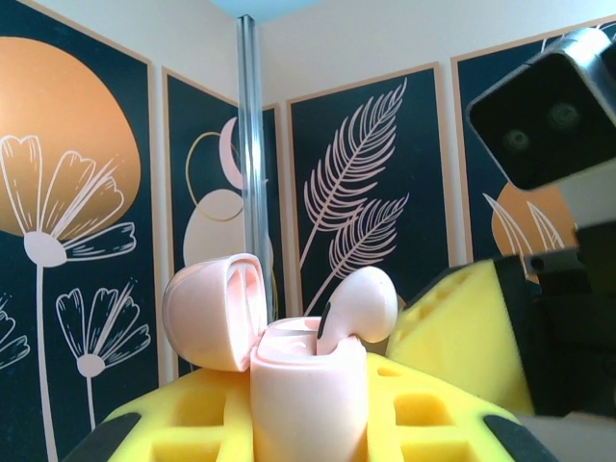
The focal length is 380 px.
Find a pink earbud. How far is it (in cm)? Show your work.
Position in the image: (362, 303)
Endpoints: (322, 315), (397, 299)
Size in pixels = sqrt((397 - 322)^2 + (315 - 299)^2) = 77 px
Physical size ≈ 1.5 cm
Distance from the camera = focal length * physical size / size in pixels = 380 * 1.5 / 77 = 7.4 cm
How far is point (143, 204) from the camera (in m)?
0.624
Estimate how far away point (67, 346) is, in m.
0.499
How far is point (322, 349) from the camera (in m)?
0.071
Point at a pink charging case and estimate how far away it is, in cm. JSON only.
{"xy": [308, 384], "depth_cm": 5.7}
